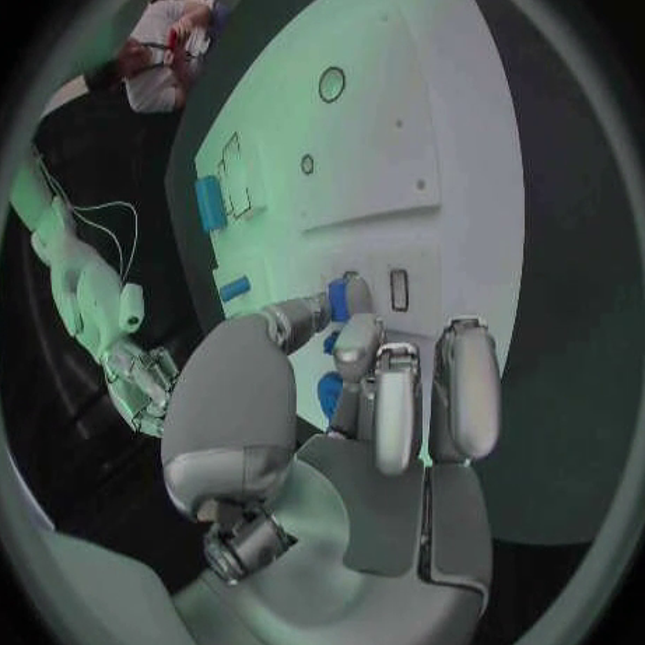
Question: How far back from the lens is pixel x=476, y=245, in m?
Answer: Looks like 0.085 m.

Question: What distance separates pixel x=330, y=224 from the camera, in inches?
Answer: Estimated at 5.6 in.

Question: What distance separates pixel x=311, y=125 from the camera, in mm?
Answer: Somewhere near 112 mm.

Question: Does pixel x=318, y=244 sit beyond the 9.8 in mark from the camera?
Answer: No

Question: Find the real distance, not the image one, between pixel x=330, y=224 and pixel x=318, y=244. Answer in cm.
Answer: Approximately 1.9 cm.

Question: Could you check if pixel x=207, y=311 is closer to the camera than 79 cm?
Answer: Yes

